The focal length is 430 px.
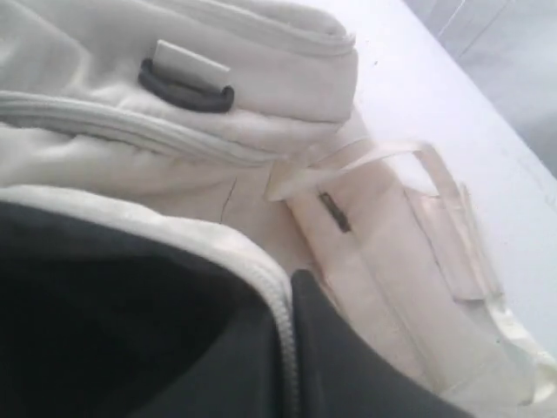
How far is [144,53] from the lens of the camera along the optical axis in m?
0.221

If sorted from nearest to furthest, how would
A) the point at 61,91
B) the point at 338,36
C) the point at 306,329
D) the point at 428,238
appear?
the point at 306,329, the point at 61,91, the point at 338,36, the point at 428,238

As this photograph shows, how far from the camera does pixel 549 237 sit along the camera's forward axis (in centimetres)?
43.5

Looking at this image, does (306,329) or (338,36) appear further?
(338,36)

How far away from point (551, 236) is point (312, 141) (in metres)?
0.310

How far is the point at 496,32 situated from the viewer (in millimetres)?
561

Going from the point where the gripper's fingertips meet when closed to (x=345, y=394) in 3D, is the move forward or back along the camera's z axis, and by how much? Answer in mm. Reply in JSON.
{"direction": "back", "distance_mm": 57}

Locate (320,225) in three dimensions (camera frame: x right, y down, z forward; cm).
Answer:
(3.6, 2.8, 35.3)

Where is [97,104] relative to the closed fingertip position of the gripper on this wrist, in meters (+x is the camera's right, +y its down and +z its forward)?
(-0.087, -0.075, 0.085)

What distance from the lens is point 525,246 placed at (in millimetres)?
420

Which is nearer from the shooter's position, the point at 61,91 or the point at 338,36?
the point at 61,91

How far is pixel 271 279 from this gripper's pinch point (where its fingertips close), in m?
0.026

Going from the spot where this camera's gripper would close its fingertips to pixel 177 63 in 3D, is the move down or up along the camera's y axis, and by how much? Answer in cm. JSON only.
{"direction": "up", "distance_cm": 9.9}

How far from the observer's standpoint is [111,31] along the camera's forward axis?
21.2 centimetres

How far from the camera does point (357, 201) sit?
36.6cm

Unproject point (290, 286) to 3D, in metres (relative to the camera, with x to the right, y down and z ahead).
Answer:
(0.003, 0.023, 0.106)

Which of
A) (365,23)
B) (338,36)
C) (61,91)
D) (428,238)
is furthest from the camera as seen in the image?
(365,23)

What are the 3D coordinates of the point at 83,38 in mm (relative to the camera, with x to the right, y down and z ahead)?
(-94, -75, 211)

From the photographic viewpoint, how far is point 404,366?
309mm

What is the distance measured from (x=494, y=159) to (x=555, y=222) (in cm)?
8.7

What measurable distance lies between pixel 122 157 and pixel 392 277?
0.726 ft

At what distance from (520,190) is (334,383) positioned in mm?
465

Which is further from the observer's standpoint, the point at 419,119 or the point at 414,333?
the point at 419,119

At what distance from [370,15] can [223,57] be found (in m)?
0.387

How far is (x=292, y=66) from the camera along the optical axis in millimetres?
250

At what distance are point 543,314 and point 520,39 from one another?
342mm

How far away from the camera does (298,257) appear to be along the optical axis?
0.345 meters
